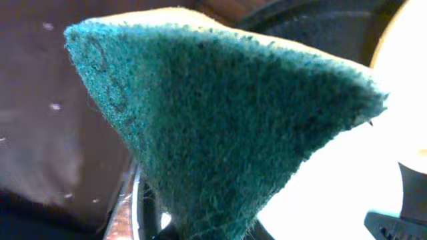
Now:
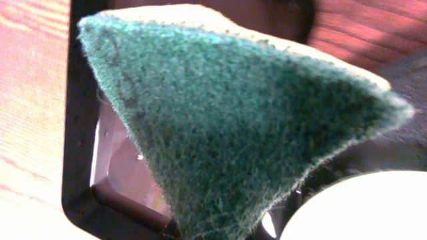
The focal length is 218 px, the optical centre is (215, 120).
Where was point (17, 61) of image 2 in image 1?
out of view
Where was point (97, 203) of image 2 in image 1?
out of view
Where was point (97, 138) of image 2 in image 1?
out of view
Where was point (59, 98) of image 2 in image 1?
out of view
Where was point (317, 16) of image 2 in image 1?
out of view
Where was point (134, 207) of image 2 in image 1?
out of view
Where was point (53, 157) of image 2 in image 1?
out of view
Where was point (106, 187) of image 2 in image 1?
out of view
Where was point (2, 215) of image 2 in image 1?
out of view
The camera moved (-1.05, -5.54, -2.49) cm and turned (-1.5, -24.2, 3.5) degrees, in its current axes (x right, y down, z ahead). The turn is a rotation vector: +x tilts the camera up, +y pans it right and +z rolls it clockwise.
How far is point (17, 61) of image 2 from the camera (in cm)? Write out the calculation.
Same point in image 1: out of view, so can't triangulate
Estimated depth ≈ 26.7 cm
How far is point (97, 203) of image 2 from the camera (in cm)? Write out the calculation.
Same point in image 1: out of view, so can't triangulate
Estimated depth ≈ 26.1 cm
